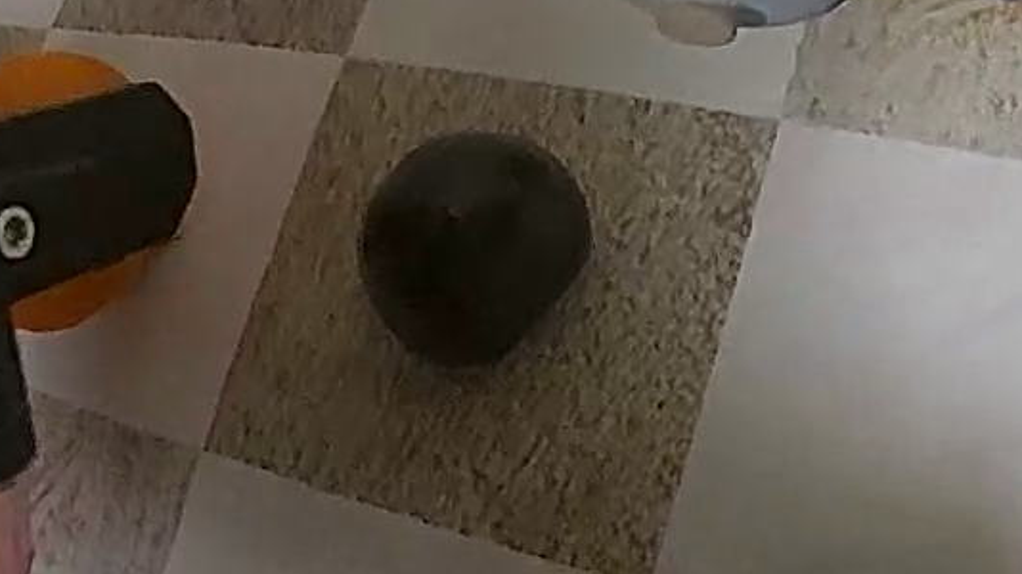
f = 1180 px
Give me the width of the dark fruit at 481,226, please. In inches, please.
1.1 inches
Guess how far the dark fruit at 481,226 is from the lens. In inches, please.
5.1 inches
